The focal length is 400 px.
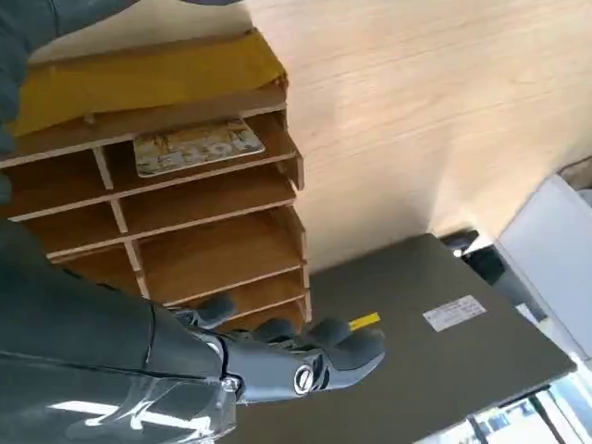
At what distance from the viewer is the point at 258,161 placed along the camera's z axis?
0.718 ft

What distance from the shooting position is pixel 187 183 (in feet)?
0.800

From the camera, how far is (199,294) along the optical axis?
0.813 ft

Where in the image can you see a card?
(197, 146)

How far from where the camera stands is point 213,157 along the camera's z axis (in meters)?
0.172

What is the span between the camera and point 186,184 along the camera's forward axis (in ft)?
0.797

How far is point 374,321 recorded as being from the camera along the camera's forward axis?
0.480 metres
